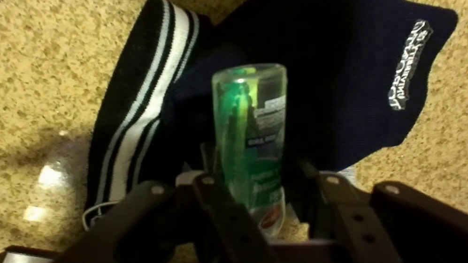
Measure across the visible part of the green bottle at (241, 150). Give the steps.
True span ≈ 3.1 cm
Edge pixels: (215, 150), (282, 150)
Apparent span = 282 − 215 = 67 px
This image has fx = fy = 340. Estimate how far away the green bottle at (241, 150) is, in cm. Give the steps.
Depth = focal length × true span / apparent span = 340 × 3.1 / 67 = 15.7 cm
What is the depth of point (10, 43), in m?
0.268
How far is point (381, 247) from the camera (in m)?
0.086
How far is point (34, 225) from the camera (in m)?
0.324
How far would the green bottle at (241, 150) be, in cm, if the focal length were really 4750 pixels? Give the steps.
Depth = focal length × true span / apparent span = 4750 × 3.1 / 67 = 219.8 cm
